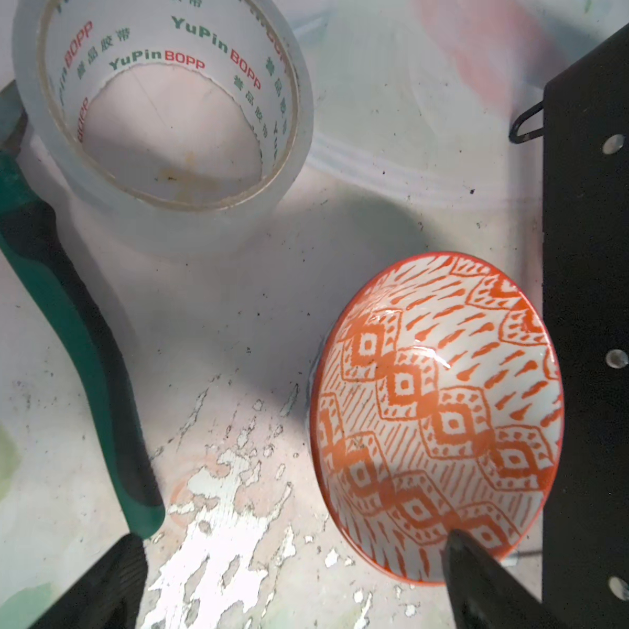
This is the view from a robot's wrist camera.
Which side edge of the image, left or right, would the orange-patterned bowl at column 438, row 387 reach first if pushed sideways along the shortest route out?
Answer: right
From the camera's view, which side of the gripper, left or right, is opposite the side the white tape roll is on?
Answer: right
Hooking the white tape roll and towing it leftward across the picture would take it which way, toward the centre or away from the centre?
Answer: away from the centre
